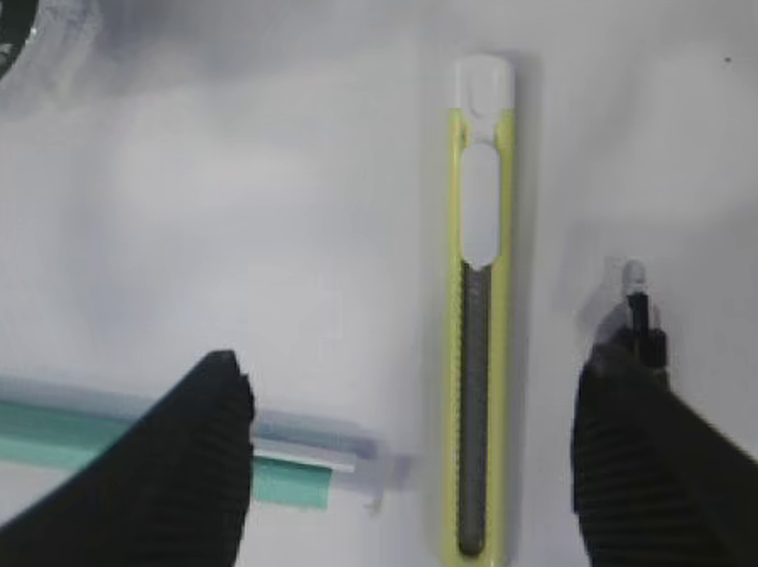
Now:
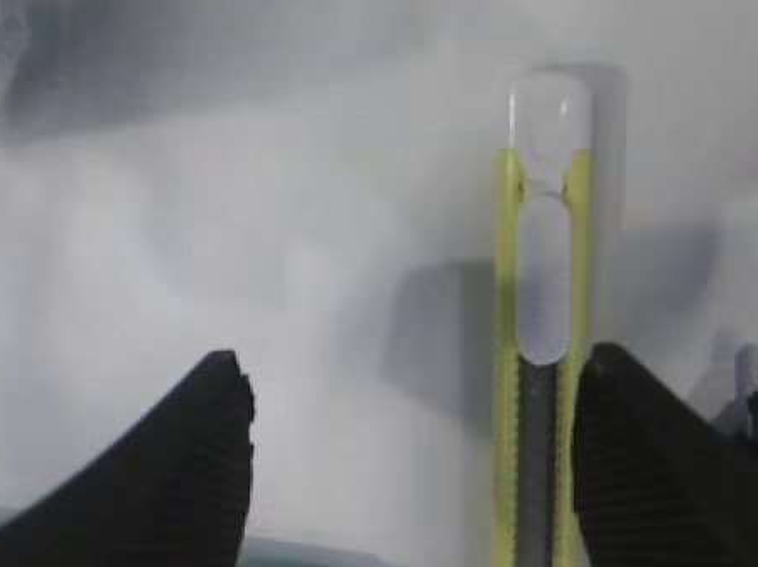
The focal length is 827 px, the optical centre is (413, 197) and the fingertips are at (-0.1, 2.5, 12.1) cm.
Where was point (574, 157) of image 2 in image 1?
[502, 115]
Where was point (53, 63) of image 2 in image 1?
[119, 41]
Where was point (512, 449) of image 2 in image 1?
[457, 334]
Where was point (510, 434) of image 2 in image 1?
[456, 322]
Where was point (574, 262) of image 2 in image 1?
[502, 192]
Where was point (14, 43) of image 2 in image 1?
[90, 26]
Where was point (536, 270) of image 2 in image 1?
[474, 197]
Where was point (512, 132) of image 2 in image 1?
[458, 96]
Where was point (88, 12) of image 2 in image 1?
[145, 1]
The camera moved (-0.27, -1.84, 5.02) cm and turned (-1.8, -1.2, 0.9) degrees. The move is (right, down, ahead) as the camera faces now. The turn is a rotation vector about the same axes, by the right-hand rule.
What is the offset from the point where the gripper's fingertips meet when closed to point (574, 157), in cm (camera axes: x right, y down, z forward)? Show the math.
In image 1: (502, 115)
Lens distortion: small
Corrected for the turn = (502, 115) rotated by (1.8, 1.2, -0.9) degrees = (518, 87)
Parallax in y = 87 - 157 = -70 px
Pixels from centre = 87 - 197 = -110 px
Depth = (focal length · move down - pixels from centre · move ahead) / parallax = (827 · (-1.84) - (-110) · 5.02) / (-70) = (-1521.68 - (-552.2)) / (-70) = -969.48 / (-70) = 13.8 cm
Right of the camera = (x - centre x) · depth / focal length = (574 - 413) · 13.8 / 827 = 2.7 cm
Down from the camera = (y - centre y) · depth / focal length = (157 - 197) · 13.8 / 827 = -0.7 cm
Offset = (right, down, depth) - fingertips = (2.7, -0.7, 13.8) - (-0.1, 2.5, 12.1) = (2.8, -3.2, 1.7) cm
If I closed now, would that point be between the fingertips? no
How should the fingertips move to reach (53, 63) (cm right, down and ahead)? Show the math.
In image 1: (119, 41)
Lens distortion: small
Corrected for the turn = (119, 41) rotated by (1.8, 1.2, -0.9) degrees = (134, 20)
Parallax in x = 134 - 53 = 81 px
Pixels from centre = 134 - 413 = -279 px
Depth = (focal length · move right - pixels from centre · move ahead) / parallax = (827 · (-0.27) - (-279) · 5.02) / 81 = (-223.29 - (-1400.58)) / 81 = 1177.29 / 81 = 14.5 cm
Right of the camera = (x - centre x) · depth / focal length = (53 - 413) · 14.5 / 827 = -6.3 cm
Down from the camera = (y - centre y) · depth / focal length = (63 - 197) · 14.5 / 827 = -2.3 cm
Offset = (right, down, depth) - fingertips = (-6.3, -2.3, 14.5) - (-0.1, 2.5, 12.1) = (-6.2, -4.8, 2.4) cm
If I closed now, would that point be between the fingertips? no
